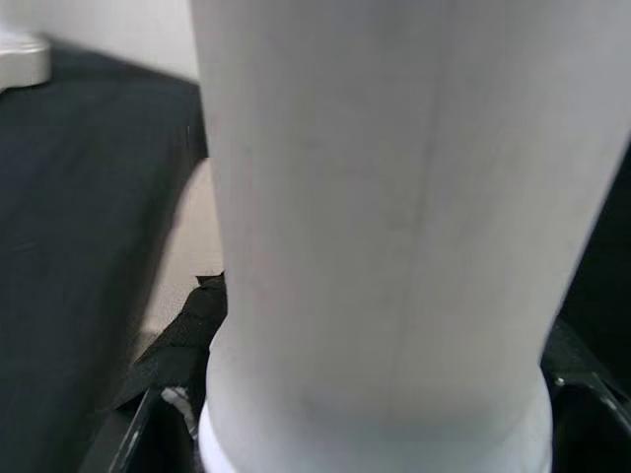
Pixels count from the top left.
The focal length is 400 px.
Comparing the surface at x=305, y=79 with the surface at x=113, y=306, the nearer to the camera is the surface at x=305, y=79.
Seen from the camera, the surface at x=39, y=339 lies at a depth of 20.7 centimeters.
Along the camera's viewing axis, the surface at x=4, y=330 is 20.5 centimeters out.
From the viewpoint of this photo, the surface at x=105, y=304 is 23.3 centimeters away.
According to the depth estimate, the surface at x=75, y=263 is 24.7 centimeters from the camera.
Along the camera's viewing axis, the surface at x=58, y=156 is 31.7 centimeters out.
